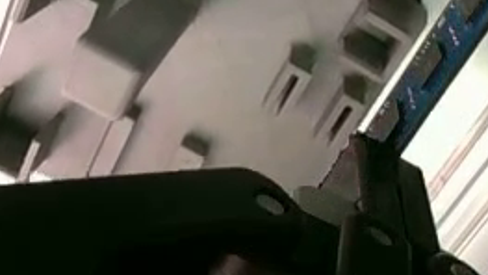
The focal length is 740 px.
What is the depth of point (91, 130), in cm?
46.3
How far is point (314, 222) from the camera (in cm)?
12.7
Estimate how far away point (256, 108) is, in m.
0.452
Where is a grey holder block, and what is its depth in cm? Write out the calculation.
Position in the image: (127, 45)
Edges: (95, 22), (156, 67)
Apparent size = sqrt((156 - 95)**2 + (67 - 22)**2) = 76 px
Physical size ~ 3.2 cm
Depth = focal length * physical size / apparent size = 740 * 3.2 / 76 = 31.2 cm
